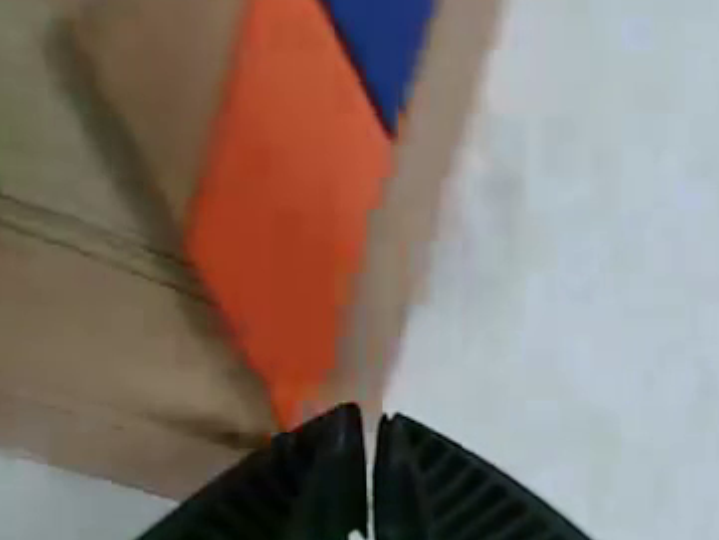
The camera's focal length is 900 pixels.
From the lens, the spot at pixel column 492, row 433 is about 14.9 centimeters away.
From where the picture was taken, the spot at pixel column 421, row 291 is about 14.5 centimeters away.
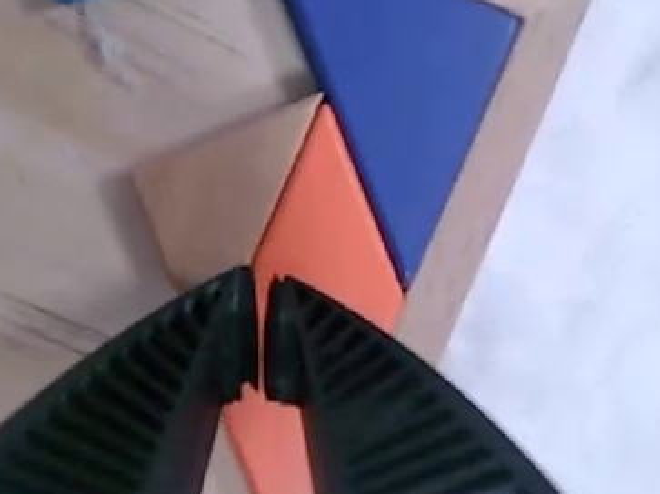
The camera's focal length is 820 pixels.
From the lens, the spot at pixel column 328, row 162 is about 13.4 centimeters away.
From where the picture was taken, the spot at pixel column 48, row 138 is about 13.5 centimeters away.
